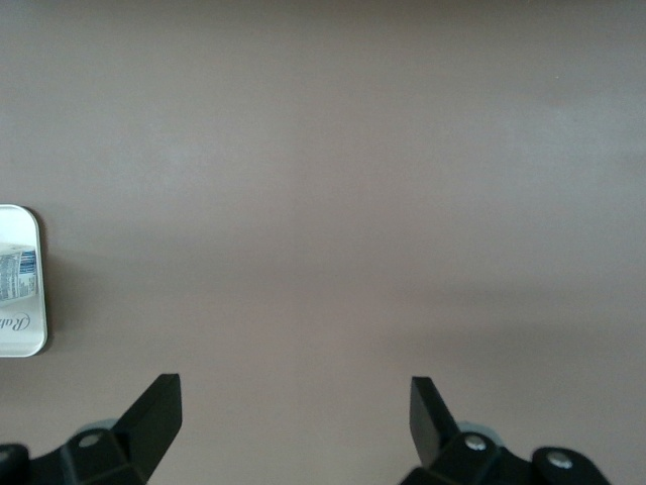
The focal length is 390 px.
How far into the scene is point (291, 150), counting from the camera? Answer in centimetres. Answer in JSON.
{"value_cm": 53.5}

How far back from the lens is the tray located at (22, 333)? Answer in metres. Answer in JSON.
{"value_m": 0.562}

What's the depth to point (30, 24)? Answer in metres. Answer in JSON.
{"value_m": 0.525}

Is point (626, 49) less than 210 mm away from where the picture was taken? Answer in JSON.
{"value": false}

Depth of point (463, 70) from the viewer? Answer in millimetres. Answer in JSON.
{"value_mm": 520}

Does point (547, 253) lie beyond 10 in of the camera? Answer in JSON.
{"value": true}

